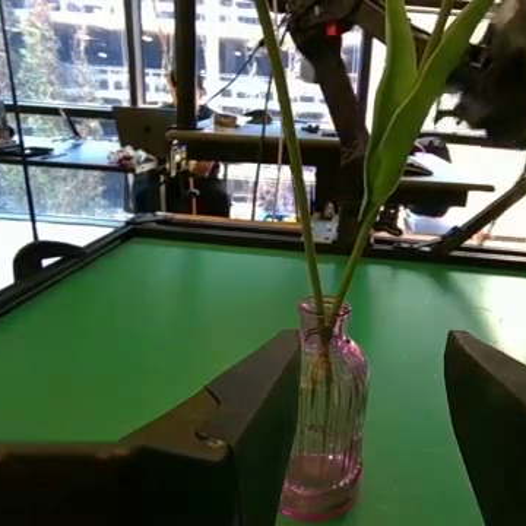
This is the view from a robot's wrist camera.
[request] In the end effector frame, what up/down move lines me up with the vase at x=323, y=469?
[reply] 13.9 cm down
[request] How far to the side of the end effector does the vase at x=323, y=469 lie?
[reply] 1.6 cm to the left
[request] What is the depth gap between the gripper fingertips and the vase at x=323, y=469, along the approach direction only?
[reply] roughly 11.1 cm
